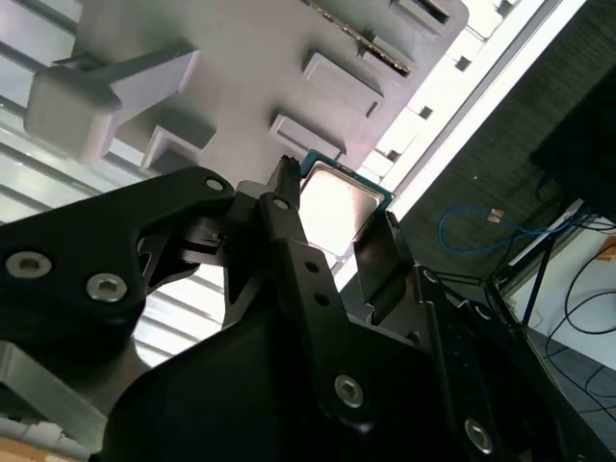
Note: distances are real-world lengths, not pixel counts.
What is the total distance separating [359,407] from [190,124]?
0.26 m

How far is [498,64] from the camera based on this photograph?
265 mm

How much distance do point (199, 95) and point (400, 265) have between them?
21.3cm

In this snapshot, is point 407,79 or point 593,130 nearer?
point 407,79

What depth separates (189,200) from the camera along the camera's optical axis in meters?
0.10

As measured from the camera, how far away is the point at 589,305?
51.10 inches

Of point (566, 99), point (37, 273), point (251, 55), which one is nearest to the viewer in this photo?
point (37, 273)

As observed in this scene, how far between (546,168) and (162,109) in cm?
122.0

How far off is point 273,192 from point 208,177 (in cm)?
2.0

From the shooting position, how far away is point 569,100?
3.524 ft

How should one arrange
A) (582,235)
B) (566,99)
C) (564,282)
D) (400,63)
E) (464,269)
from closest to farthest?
1. (400,63)
2. (566,99)
3. (582,235)
4. (564,282)
5. (464,269)

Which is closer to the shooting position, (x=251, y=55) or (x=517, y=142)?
(x=251, y=55)

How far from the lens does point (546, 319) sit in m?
1.33

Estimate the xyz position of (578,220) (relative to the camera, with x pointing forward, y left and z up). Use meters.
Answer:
(0.997, -0.719, 0.021)

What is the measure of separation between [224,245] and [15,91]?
0.935 feet

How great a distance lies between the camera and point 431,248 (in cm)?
136.8

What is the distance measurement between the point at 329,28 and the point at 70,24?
0.18 meters

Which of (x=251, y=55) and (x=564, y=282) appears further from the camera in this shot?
(x=564, y=282)

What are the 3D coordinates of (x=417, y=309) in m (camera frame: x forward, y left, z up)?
(0.102, -0.030, -0.022)

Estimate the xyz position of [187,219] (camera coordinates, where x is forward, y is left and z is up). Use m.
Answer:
(0.098, 0.031, 0.002)

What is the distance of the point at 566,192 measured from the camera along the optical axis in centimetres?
121.7

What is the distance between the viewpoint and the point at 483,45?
258 mm

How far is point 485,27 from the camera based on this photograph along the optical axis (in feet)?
0.83
